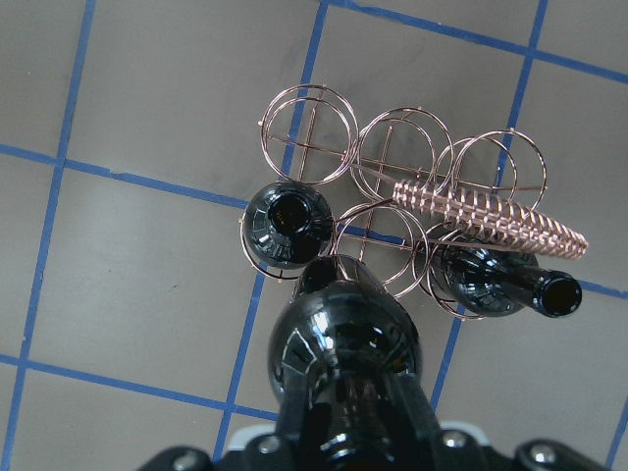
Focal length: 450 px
the spot at pixel (140, 178) depth value:
51.0 cm
the spot at pixel (468, 305) depth:
37.1 cm
camera range to the spot at pixel (202, 130):
50.6 cm
the spot at pixel (549, 120) distance to camera:
51.7 cm
distance from camera to the spot at pixel (302, 340):
18.8 cm
the spot at pixel (609, 181) observed depth:
52.8 cm
